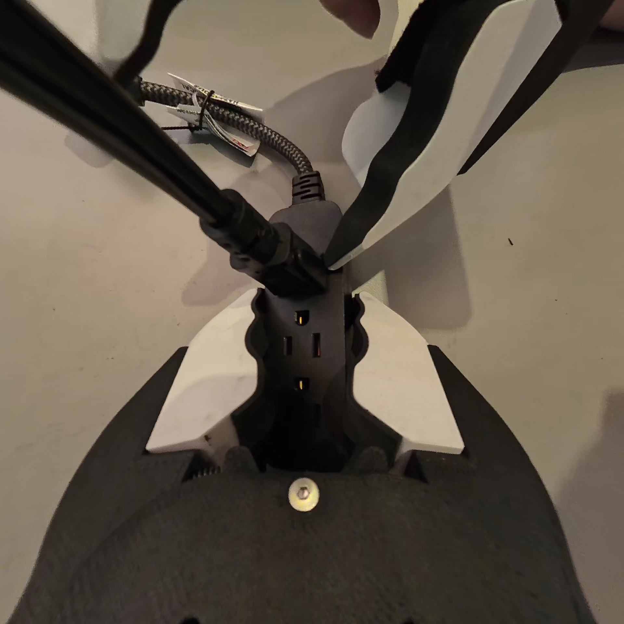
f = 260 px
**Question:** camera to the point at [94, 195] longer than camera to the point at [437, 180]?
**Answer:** Yes

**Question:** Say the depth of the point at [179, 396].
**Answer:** 7.4 centimeters

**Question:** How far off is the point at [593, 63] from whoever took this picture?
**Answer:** 18.6 centimeters

